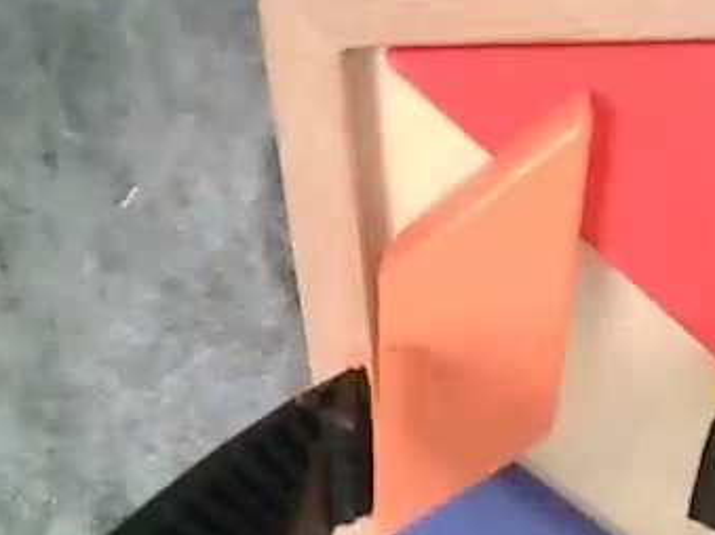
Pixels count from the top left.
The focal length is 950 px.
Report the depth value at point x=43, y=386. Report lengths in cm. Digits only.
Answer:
16.6
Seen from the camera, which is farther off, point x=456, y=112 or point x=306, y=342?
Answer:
point x=306, y=342
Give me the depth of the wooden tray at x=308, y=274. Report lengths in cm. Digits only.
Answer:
14.2
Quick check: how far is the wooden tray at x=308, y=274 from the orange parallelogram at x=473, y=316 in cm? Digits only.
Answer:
2.5
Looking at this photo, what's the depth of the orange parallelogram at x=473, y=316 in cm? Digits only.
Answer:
13.6
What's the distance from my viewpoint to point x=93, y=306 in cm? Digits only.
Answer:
15.7
